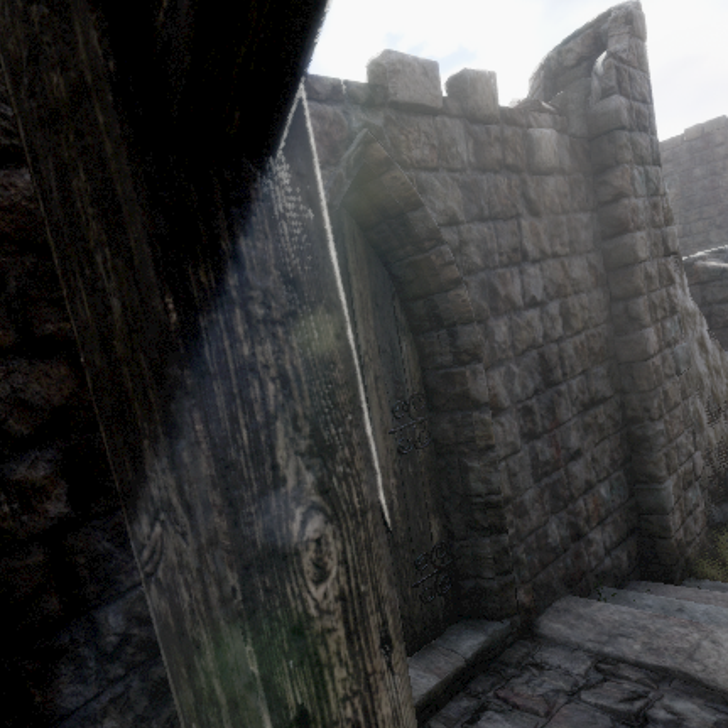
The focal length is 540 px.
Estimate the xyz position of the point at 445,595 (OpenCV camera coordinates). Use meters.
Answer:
(0.71, 2.09, 4.79)

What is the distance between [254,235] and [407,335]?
4.03 m

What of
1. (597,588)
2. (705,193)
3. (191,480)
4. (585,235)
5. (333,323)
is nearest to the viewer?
(191,480)

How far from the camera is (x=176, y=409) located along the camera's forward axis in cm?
59

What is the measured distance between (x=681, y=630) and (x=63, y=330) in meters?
5.19

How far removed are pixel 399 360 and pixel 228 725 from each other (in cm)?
395

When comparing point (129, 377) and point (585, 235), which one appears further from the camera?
point (585, 235)

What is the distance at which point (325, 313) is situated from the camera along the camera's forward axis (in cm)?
74

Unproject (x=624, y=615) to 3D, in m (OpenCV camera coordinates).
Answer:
(2.32, 2.28, 4.98)

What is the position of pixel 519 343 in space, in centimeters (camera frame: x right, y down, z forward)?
(142, -16, 528)

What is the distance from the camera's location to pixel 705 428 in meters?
8.56

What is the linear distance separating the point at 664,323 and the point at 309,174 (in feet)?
23.6

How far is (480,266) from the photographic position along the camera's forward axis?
4.90 m

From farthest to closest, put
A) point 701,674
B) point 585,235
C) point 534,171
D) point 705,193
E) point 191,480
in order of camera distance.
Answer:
1. point 705,193
2. point 585,235
3. point 534,171
4. point 701,674
5. point 191,480

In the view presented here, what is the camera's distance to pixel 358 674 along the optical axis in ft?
2.35

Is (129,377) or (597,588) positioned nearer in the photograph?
(129,377)

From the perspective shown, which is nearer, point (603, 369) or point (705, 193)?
point (603, 369)

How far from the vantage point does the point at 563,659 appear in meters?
4.57

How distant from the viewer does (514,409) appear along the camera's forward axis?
5.15 meters

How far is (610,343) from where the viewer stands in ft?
21.7

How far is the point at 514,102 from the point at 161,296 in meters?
6.36

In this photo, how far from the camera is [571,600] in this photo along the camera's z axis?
5.35m

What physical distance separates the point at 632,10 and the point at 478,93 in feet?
11.3
